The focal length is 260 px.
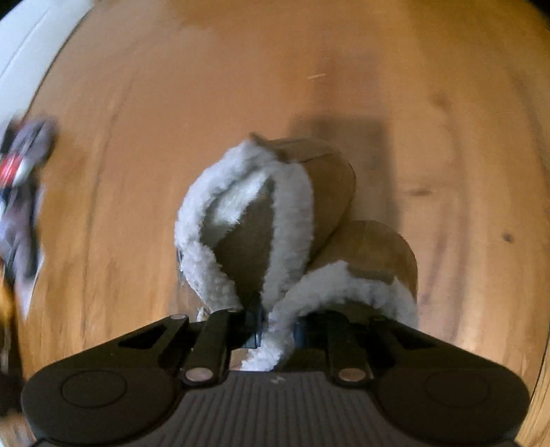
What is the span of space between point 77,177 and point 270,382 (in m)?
0.504

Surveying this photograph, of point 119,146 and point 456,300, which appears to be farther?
point 119,146

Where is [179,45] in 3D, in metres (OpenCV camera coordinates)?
(-0.167, -0.319, 0.361)

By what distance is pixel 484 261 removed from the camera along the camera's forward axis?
180 mm

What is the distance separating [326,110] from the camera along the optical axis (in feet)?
0.830

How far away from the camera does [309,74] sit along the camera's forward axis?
0.880ft

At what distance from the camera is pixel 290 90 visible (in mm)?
271

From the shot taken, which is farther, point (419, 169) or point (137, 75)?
point (137, 75)

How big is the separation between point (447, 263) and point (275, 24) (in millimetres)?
381

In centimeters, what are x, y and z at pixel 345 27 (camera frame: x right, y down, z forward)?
(9.4, -26.6, 26.9)

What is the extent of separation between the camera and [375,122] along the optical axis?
235 millimetres

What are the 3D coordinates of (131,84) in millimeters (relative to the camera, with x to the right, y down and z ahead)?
(-261, -260, 378)

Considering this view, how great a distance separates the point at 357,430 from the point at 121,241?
0.351 metres

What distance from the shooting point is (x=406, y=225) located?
21.0 centimetres

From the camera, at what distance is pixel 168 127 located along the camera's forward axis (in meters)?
0.317

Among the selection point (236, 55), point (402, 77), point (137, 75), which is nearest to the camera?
point (402, 77)

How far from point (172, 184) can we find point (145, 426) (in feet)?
0.954

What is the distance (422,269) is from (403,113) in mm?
156

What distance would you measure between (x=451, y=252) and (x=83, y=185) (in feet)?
1.732

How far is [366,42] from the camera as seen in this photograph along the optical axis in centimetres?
25.6

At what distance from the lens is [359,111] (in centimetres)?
24.2

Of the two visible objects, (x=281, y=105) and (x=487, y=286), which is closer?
(x=487, y=286)

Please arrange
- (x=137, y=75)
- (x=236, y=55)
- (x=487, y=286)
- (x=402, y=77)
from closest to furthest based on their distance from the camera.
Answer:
(x=487, y=286)
(x=402, y=77)
(x=236, y=55)
(x=137, y=75)
